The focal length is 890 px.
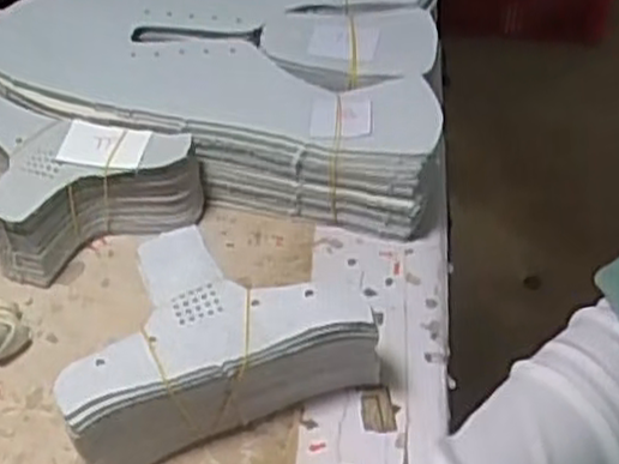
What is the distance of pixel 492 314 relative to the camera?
1.491 meters

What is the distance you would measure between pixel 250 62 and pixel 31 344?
198 millimetres

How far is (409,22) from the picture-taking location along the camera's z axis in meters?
0.518

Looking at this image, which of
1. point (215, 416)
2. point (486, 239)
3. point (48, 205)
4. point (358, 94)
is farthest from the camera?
point (486, 239)

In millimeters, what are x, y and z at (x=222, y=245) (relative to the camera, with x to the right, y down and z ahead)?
(-46, 7, 472)

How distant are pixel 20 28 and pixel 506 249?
45.80 inches

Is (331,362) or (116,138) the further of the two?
(116,138)

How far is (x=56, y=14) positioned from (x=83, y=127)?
0.115 metres

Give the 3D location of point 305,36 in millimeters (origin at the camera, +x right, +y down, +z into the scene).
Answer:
(-2, -112, 506)

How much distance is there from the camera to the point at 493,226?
1.544 meters

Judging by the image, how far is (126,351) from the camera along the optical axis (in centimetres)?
36.2

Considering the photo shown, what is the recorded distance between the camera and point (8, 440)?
390mm

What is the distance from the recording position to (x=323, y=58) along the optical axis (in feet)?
1.627

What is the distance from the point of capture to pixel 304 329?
36.4 centimetres

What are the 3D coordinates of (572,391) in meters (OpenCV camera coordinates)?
(0.103, 0.062, 0.358)

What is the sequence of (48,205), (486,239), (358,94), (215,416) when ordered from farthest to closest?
(486,239) → (358,94) → (48,205) → (215,416)

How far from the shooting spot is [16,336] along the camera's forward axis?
41.5 centimetres

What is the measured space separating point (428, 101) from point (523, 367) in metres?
0.175

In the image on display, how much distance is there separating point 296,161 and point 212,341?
0.410 feet

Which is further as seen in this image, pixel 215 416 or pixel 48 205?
pixel 48 205

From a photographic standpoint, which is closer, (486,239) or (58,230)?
(58,230)

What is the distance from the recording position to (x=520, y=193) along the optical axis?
62.90 inches

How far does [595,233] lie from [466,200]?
14.42 inches
